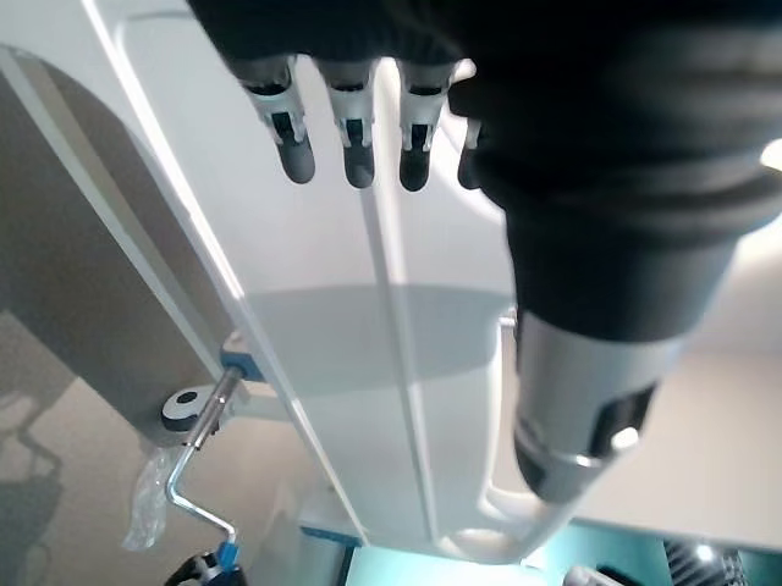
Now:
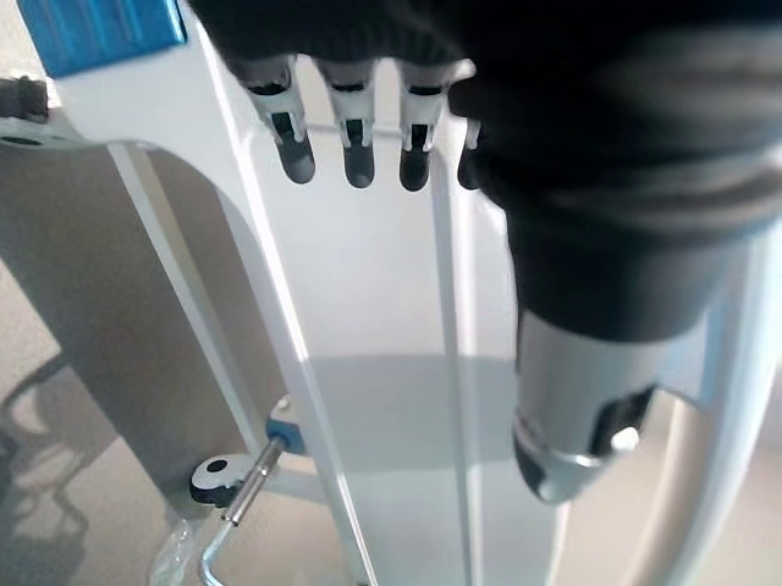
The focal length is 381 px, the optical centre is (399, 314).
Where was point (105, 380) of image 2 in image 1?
[51, 323]
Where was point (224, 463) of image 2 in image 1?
[194, 394]
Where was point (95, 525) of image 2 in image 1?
[69, 461]
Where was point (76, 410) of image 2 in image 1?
[25, 355]
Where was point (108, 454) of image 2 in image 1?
[69, 395]
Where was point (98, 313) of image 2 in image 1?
[28, 253]
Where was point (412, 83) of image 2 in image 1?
on the gripper
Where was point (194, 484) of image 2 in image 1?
[166, 415]
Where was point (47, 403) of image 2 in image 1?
out of view
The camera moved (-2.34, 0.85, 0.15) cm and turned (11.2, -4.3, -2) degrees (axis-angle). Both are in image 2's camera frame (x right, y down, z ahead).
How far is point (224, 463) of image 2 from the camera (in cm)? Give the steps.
Match in image 1: (194, 394)
Lens distortion: small
Corrected for the turn = (194, 394) rotated by (-11.2, 4.3, 2) degrees = (215, 464)
Disparity in x = 215 - 224 = -9 px, too small to triangulate
Estimated depth: about 73.1 cm
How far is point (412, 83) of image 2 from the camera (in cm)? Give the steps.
Match in image 1: it moves with the camera, so can't triangulate
Estimated depth: about 12.5 cm
